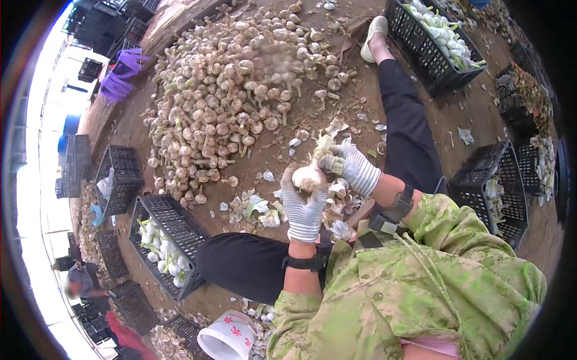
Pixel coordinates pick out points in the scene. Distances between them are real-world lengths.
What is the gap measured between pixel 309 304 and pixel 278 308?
62 millimetres

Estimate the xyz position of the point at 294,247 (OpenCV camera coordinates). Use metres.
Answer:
(0.012, 0.125, 0.345)

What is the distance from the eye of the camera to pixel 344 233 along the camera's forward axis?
606mm

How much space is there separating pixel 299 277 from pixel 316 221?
11.9 centimetres

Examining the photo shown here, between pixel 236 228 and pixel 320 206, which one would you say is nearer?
pixel 320 206

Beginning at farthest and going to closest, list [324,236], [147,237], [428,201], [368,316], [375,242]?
[147,237] → [324,236] → [375,242] → [428,201] → [368,316]

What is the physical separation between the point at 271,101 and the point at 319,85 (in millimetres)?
203

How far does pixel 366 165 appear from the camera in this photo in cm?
29.9

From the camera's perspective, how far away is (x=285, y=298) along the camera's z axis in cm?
31.5

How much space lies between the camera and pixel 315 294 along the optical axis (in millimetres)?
318

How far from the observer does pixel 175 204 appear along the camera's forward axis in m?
0.799

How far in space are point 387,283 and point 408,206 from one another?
0.146 metres

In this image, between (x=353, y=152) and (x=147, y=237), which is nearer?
(x=353, y=152)

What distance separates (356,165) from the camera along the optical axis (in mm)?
300

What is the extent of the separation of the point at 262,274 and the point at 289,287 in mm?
71

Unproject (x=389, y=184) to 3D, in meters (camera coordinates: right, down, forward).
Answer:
(0.174, 0.003, 0.281)

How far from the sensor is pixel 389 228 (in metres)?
0.292

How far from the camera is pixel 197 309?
2.697 feet

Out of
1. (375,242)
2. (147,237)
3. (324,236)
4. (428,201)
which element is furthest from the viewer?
(147,237)

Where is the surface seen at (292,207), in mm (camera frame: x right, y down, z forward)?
(9, 45, 329)

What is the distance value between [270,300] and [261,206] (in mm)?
388

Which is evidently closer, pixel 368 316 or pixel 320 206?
pixel 368 316

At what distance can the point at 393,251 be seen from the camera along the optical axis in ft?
0.850
